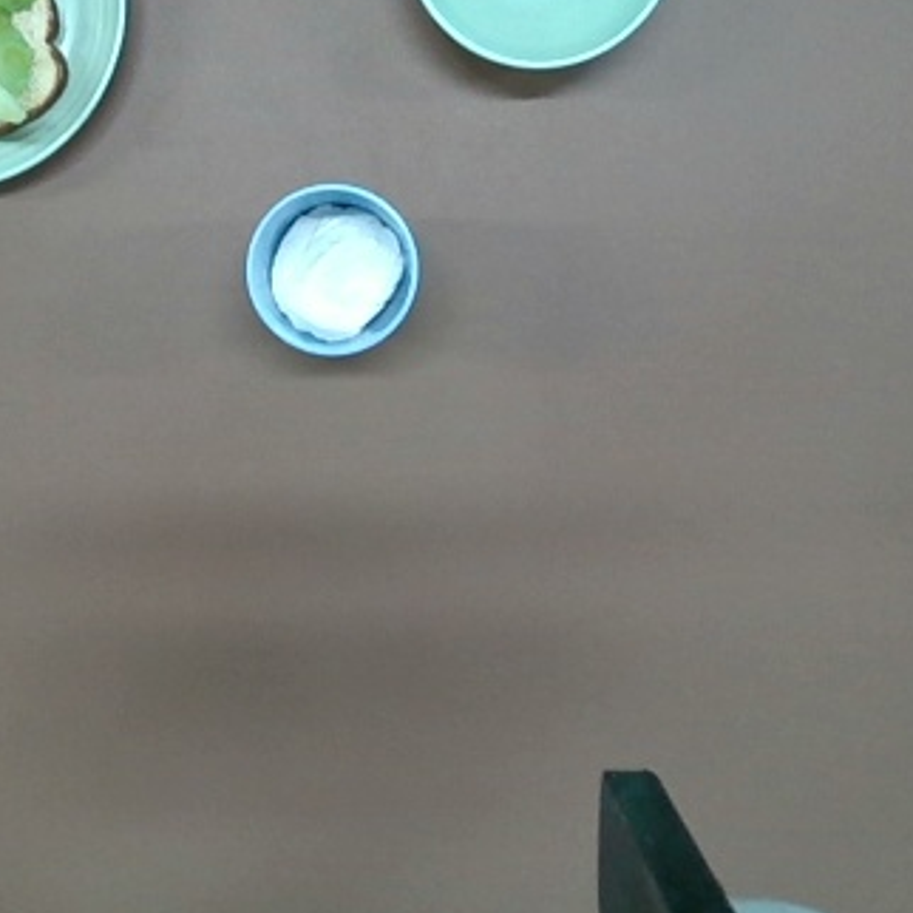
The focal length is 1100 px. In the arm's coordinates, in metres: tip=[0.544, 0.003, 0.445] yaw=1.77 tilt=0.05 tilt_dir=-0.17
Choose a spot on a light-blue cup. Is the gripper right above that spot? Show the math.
Light-blue cup: pixel (324, 197)
Where the gripper would land: (347, 379)
Error right in the image ≈ -0.008 m
Error up in the image ≈ 0.100 m
Image right, in the arm's axes = (cos(yaw), sin(yaw)) = (cos(1.77), sin(1.77)) = (-0.198, 0.980)
Image up, in the arm's axes = (-sin(yaw), cos(yaw)) = (-0.980, -0.198)
Move = error right · image right + error up · image up = -0.008 · (-0.198, 0.980) + 0.100 · (-0.980, -0.198) = (-0.096, -0.028) m
New position = tip + move = (0.544, 0.003) + (-0.096, -0.028) = (0.448, -0.025) m
Distance to move = √((-0.096)² + (-0.028)²) = 0.100 m
Lined up (within 0.02 m)? 0.100 ≥ 0.02, so no
